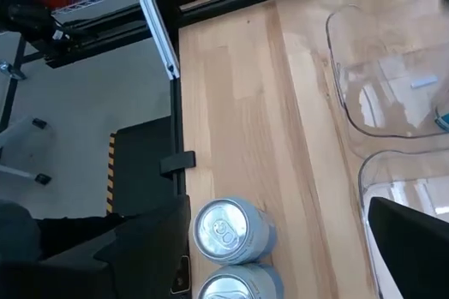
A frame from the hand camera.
(1) Looking at the image, is the plain silver-topped can at pixel 234,228 situated on the gripper's left or right? Reply in plain English.
Solution: The plain silver-topped can at pixel 234,228? left.
(2) tcp to the plain silver-topped can at pixel 234,228 along the approach axis, how far
Answer in mm. Reply in plain English.
Solution: Something like 118 millimeters.
(3) Up-down offset from the TCP line to the plain silver-topped can at pixel 234,228, per the wrist camera (mm)? Reply in plain English.
Solution: Roughly 95 millimeters down.
